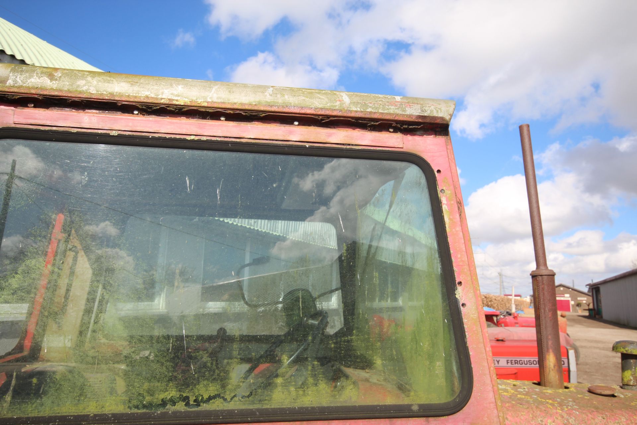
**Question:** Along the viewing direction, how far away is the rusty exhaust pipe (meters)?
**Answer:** Depth: 1.81m.

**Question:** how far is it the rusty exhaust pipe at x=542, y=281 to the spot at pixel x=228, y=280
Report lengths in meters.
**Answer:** My estimate is 1.02m.

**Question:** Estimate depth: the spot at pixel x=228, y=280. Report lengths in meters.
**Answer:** It's 1.36m away.

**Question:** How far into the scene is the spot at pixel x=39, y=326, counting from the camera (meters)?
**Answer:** About 1.26m.

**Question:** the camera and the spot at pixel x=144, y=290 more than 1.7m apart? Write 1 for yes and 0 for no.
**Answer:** 0

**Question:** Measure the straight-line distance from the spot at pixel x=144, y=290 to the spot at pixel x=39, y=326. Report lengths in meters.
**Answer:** My estimate is 0.23m.

